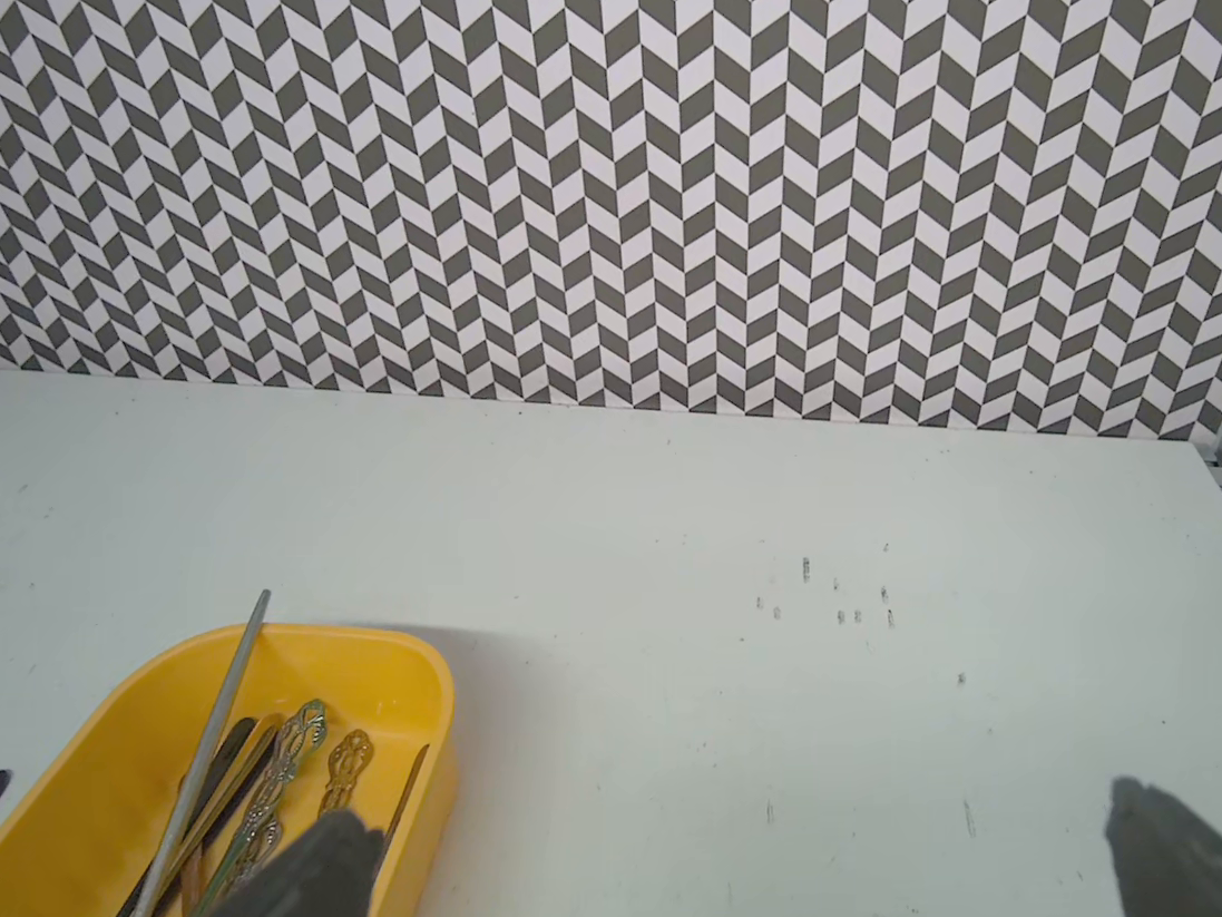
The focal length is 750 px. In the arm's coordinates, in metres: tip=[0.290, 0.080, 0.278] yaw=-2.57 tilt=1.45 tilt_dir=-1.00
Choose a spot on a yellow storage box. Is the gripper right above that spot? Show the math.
Yellow storage box: at (427, 684)
Spot straight below the gripper: below the picture
Offset right in the picture: about -0.131 m
Offset up in the picture: about 0.189 m
Picture right, in the arm's axes = (cos(yaw), sin(yaw)) = (cos(-2.57), sin(-2.57)) = (-0.841, -0.541)
Picture up, in the arm's axes = (-sin(yaw), cos(yaw)) = (0.541, -0.841)
Move = offset right * picture right + offset up * picture up = -0.131 * (-0.841, -0.541) + 0.189 * (0.541, -0.841) = (0.212, -0.088) m
Goal = tip + move = (0.290, 0.080) + (0.212, -0.088) = (0.502, -0.008) m
Distance to move = sqrt(0.212^2 + (-0.088)^2) = 0.230 m
Lined up (within 0.02 m)? 0.230 >= 0.02, so no
